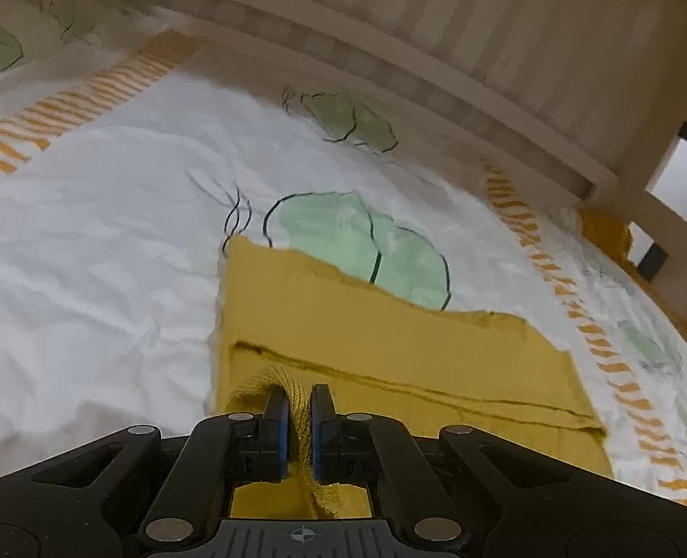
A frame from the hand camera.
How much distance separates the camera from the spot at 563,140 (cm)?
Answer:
117 centimetres.
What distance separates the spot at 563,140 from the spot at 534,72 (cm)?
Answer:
21 centimetres.
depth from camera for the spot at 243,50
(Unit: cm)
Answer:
97 centimetres.
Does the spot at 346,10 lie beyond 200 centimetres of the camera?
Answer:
No.
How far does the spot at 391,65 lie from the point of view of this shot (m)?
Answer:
1.07 metres.
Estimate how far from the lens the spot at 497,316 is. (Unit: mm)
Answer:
490 millimetres.
